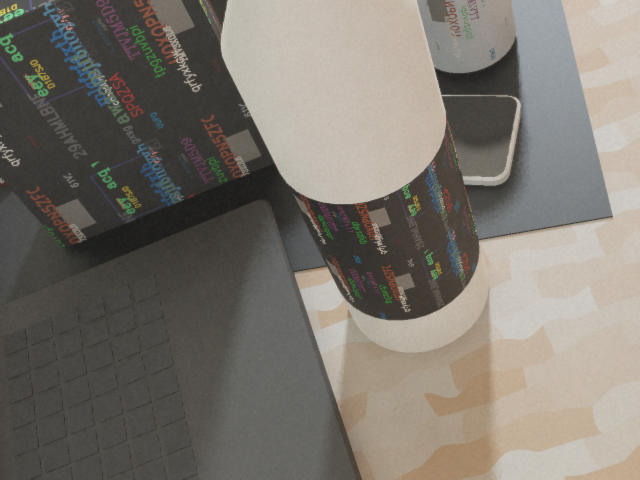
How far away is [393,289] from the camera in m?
0.533

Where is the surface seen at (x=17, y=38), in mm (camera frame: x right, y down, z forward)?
(-173, -116, 569)

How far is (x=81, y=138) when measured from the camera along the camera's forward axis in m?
0.639

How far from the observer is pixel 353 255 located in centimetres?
51.0

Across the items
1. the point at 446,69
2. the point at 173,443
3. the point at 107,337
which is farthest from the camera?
the point at 446,69

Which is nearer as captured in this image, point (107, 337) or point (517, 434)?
point (517, 434)

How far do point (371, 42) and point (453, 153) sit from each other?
0.112m

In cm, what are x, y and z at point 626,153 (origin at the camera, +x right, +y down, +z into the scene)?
(19.5, -5.5, 63.2)

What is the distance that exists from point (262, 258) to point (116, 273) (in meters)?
0.105

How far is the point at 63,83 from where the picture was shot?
602mm

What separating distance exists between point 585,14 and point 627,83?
0.240 ft

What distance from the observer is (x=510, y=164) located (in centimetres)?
64.4

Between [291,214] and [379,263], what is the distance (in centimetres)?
17.5

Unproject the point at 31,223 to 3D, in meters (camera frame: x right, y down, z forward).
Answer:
(-0.215, -0.012, 0.739)

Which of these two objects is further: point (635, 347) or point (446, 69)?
point (446, 69)

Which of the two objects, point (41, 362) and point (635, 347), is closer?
point (635, 347)

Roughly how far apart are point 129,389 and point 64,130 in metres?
0.169

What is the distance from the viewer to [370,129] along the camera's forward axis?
430 millimetres

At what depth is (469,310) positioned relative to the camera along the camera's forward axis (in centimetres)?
58.0

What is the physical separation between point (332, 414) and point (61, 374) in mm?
187

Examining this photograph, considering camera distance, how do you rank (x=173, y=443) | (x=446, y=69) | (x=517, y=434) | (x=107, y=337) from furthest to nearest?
(x=446, y=69) → (x=107, y=337) → (x=173, y=443) → (x=517, y=434)

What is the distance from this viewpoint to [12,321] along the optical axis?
2.217 feet

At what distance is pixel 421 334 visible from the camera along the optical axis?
57.4 cm
